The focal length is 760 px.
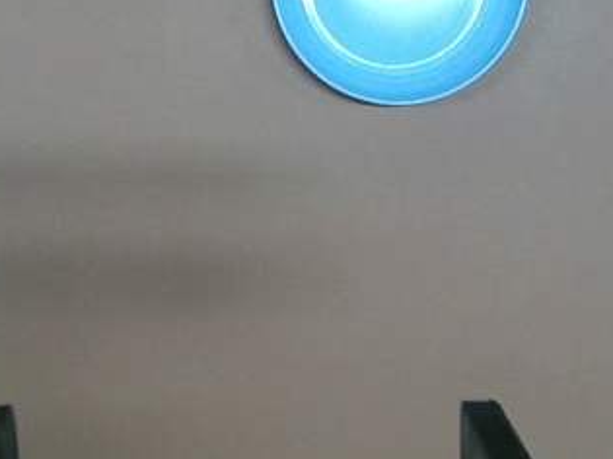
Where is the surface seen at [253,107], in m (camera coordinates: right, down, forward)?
(-0.043, -0.099, 0.603)

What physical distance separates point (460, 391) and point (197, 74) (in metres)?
0.346

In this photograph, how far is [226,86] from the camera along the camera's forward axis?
0.599 meters

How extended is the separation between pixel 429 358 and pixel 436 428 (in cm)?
6.3

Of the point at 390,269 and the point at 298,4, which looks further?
the point at 390,269

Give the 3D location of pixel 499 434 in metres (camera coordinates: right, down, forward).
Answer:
(0.033, 0.035, 0.136)

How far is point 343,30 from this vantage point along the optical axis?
58.4 cm

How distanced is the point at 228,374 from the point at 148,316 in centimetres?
8.4

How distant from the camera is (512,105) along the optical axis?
604 millimetres

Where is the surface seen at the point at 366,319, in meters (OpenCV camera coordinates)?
(0.050, 0.074, 0.645)

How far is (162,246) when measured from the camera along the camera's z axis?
629mm

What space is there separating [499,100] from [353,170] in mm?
131

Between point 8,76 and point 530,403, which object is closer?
point 8,76

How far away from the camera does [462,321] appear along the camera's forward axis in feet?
2.119

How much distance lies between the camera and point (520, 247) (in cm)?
63.1

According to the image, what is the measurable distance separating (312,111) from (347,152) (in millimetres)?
44

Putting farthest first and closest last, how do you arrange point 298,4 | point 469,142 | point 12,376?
point 12,376, point 469,142, point 298,4

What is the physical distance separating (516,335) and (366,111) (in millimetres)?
227

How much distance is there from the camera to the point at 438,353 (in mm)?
652

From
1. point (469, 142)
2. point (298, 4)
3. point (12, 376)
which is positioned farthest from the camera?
point (12, 376)

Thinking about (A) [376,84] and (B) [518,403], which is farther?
(B) [518,403]

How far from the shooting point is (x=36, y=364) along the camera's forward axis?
2.141 ft

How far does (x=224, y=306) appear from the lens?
641 millimetres
